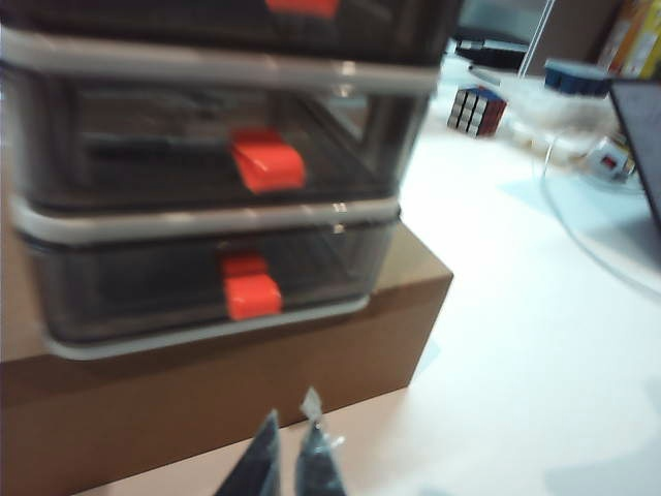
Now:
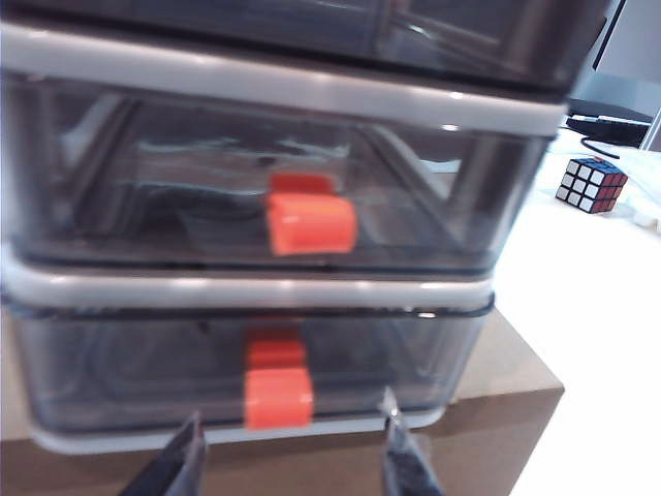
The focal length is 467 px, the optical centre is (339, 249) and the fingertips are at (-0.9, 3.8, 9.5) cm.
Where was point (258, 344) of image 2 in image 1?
[228, 261]
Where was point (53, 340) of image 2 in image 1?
[67, 270]
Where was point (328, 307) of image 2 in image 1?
[282, 228]
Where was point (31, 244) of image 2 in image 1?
[44, 195]
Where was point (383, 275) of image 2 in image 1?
[320, 201]
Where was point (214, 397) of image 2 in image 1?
[199, 304]
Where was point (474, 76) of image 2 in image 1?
[376, 56]
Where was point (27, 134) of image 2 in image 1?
[46, 118]
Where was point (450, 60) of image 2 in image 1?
[359, 45]
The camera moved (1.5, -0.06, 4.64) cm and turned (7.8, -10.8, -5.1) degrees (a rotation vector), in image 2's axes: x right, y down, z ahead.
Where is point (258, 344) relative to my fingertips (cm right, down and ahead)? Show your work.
In image 1: (228, 261)
Lens distortion: small
Corrected for the turn = (228, 261) rotated by (-7.8, 10.8, 5.1) degrees = (314, 318)
Disparity in x = 314 - 258 = 56 px
Pixels from centre = 314 - 339 = -25 px
Depth = (focal length · move right - pixels from centre · move ahead) / disparity = (467 · 1.5 - (-25) · 4.64) / 56 = (700.5 - (-116)) / 56 = 816.5 / 56 = 14.6 cm
Right of the camera = (x - centre x) · depth / focal length = (258 - 339) · 14.6 / 467 = -2.5 cm
Down from the camera = (y - centre y) · depth / focal length = (344 - 249) · 14.6 / 467 = 3.0 cm
From the fingertips = (right, down, depth) - fingertips = (-2.5, 3.0, 14.6) - (-0.9, 3.8, 9.5) = (-1.6, -0.8, 5.1) cm
Between the fingers? no
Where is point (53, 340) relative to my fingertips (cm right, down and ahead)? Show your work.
In image 1: (67, 270)
Lens distortion: small
Corrected for the turn = (67, 270) rotated by (-7.8, 10.8, 5.1) degrees = (169, 311)
Disparity in x = 169 - 53 = 116 px
Pixels from centre = 169 - 339 = -170 px
Depth = (focal length · move right - pixels from centre · move ahead) / disparity = (467 · 1.5 - (-170) · 4.64) / 116 = (700.5 - (-788.8)) / 116 = 1489.3 / 116 = 12.8 cm
Right of the camera = (x - centre x) · depth / focal length = (53 - 339) · 12.8 / 467 = -7.8 cm
Down from the camera = (y - centre y) · depth / focal length = (340 - 249) · 12.8 / 467 = 2.5 cm
From the fingertips = (right, down, depth) - fingertips = (-7.8, 2.5, 12.8) - (-0.9, 3.8, 9.5) = (-6.9, -1.3, 3.3) cm
Between the fingers? no
